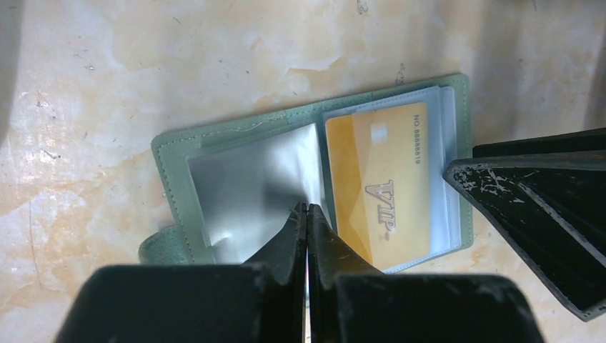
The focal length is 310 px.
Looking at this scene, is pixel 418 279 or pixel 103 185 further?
pixel 103 185

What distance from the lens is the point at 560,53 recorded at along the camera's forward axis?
183 millimetres

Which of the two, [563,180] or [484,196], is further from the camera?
[484,196]

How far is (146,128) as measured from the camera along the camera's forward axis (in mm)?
129

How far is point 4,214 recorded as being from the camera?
12.2 cm

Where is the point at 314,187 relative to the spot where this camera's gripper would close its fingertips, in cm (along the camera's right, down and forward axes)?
(0.3, -1.2, 0.1)

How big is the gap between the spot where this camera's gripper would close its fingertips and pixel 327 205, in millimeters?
11

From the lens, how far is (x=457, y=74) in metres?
0.17

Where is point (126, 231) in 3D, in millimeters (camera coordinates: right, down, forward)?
(-81, 27, 136)

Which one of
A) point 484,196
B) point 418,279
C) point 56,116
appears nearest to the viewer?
point 418,279

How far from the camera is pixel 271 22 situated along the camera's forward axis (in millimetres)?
134

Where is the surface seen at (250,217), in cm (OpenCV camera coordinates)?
(-2.7, 2.2, 14.6)

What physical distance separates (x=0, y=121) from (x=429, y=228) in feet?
0.66

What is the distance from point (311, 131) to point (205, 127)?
0.05 m

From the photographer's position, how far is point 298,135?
0.14m

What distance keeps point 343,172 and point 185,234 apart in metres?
0.08

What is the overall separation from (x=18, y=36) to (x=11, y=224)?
7.3cm

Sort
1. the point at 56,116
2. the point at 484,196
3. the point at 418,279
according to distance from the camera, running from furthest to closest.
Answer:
the point at 484,196 → the point at 56,116 → the point at 418,279

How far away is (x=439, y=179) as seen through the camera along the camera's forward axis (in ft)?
0.56

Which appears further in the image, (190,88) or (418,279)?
(190,88)

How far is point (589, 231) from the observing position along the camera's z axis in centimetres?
11.7

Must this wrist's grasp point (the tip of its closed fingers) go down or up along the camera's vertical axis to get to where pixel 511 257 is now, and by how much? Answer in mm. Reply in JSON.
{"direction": "down", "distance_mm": 40}

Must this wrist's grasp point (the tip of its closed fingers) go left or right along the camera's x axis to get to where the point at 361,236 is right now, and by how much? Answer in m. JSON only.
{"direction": "right", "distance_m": 0.028}

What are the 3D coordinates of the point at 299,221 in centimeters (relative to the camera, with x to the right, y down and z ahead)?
(-0.3, 1.9, 11.7)

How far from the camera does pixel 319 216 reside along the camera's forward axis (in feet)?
0.41

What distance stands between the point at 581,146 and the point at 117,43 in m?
0.20

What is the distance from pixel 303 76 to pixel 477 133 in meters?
0.11
